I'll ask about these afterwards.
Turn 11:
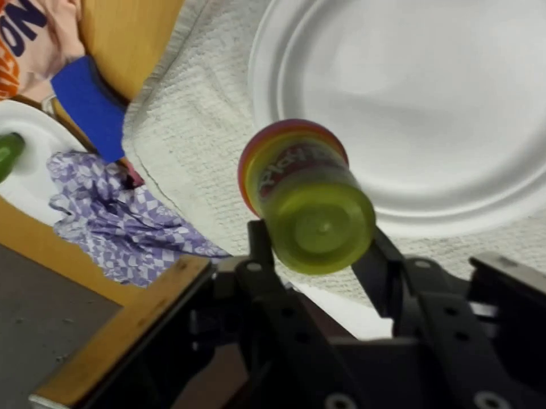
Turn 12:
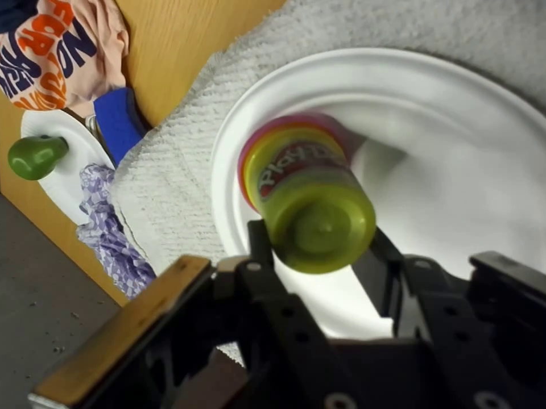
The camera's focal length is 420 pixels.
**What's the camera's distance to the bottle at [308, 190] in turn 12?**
about 14 centimetres

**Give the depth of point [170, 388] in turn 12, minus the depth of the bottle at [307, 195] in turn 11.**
-4 centimetres

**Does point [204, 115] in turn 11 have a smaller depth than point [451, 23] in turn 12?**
no

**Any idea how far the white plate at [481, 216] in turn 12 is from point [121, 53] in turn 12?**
about 38 centimetres

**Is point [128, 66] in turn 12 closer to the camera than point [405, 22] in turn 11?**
no

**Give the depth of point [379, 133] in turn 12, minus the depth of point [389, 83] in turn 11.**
-4 centimetres

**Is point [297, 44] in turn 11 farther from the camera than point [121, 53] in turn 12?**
no

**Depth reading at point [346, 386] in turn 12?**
about 7 centimetres

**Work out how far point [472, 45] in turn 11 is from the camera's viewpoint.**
about 20 centimetres

